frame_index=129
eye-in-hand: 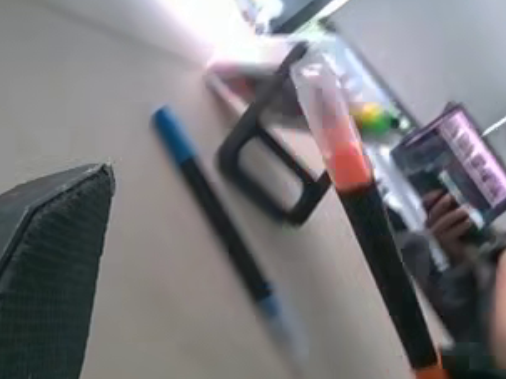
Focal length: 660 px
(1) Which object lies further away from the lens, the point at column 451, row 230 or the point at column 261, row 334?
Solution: the point at column 451, row 230
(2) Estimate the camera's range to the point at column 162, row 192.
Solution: 317 millimeters
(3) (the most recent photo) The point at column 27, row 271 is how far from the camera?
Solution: 73 millimeters
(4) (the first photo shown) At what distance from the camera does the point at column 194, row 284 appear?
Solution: 286 millimeters
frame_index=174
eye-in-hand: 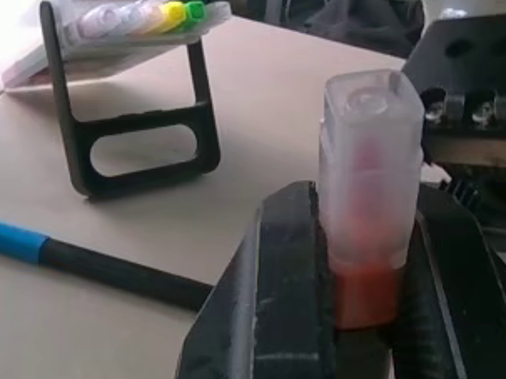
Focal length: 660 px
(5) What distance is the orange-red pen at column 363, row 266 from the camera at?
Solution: 75 millimeters
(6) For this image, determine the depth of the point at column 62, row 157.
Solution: 354 millimeters
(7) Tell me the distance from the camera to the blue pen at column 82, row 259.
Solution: 279 millimeters
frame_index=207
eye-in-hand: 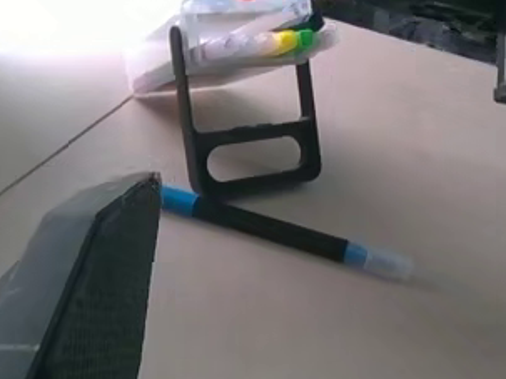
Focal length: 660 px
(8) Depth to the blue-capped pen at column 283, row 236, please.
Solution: 344 millimeters
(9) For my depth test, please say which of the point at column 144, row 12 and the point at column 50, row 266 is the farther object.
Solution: the point at column 144, row 12
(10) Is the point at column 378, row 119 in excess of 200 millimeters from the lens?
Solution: yes
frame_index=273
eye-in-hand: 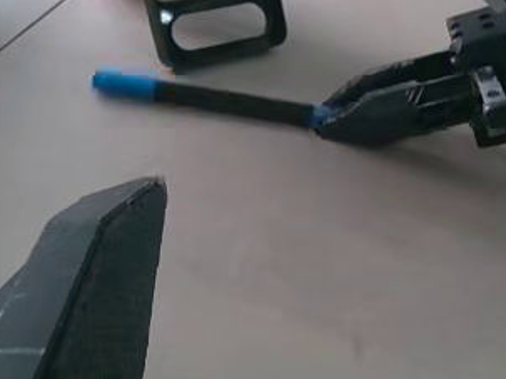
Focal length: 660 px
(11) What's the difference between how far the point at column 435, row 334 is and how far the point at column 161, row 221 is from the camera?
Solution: 147 millimeters
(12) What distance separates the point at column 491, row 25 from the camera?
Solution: 288 millimeters
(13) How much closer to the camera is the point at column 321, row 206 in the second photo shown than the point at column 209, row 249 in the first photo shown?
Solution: 245 millimeters
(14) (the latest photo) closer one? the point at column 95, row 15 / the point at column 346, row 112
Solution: the point at column 346, row 112
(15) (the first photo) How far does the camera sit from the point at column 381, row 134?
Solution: 411 millimeters
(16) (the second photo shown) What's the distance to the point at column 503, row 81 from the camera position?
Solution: 119 millimeters
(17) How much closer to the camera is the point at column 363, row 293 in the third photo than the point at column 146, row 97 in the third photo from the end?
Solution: 102 millimeters
